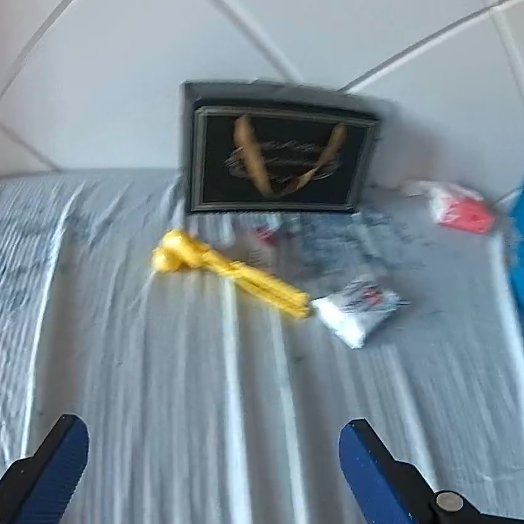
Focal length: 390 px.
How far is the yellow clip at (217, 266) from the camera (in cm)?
45.1
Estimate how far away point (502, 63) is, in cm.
44.4
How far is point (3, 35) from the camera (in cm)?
43.6
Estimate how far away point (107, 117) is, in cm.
57.3
